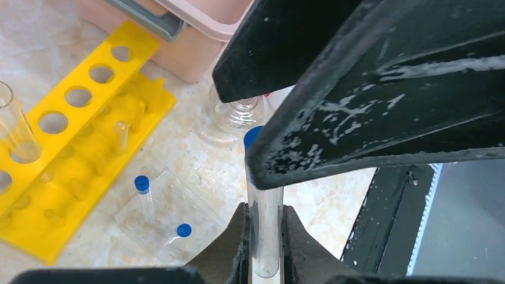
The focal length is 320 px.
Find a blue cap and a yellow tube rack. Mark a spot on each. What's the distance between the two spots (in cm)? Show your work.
Blue cap: at (183, 229), depth ≈ 29.5 cm
Yellow tube rack: at (32, 216), depth ≈ 30.7 cm
Difference across the image ≈ 15.2 cm
Depth difference = 30.7 - 29.5 = 1.2 cm
Total distance = sqrt(difference across the image^2 + depth difference^2) = sqrt(15.2^2 + 1.2^2) = 15.2 cm
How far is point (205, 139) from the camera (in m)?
0.423
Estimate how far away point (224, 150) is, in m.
0.429
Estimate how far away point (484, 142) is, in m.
0.077
